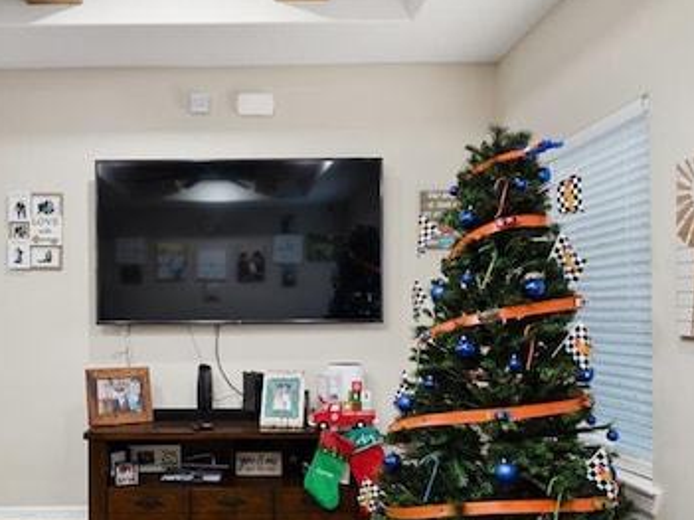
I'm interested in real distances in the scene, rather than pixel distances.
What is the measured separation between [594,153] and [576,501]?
1508mm

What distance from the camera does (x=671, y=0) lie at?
2.51 metres

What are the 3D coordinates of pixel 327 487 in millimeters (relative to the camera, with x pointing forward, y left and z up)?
(3125, 101, -1111)

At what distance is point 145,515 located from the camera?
3.05 metres

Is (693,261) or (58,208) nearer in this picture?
(693,261)

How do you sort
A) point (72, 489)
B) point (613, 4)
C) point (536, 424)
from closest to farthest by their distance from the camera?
point (536, 424) < point (613, 4) < point (72, 489)

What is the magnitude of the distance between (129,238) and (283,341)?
1.04 metres

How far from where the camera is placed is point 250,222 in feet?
11.8

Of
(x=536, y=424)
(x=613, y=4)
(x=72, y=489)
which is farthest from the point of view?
(x=72, y=489)

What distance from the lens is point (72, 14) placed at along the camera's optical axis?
313cm

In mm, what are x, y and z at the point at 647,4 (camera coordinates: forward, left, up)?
(2642, -1050, 902)

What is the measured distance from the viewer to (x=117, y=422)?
128 inches

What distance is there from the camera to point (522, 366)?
2247 millimetres

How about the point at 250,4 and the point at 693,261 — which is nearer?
the point at 693,261

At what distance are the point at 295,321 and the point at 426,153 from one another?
47.8 inches

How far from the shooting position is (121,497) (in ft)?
9.95

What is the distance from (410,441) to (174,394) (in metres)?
1.70

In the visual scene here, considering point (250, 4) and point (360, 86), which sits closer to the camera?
point (250, 4)

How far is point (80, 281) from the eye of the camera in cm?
353

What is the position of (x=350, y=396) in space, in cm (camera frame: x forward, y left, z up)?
(339, -1, -71)

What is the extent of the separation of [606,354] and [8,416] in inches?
120

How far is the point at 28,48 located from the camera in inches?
131

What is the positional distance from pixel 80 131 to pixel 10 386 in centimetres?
151
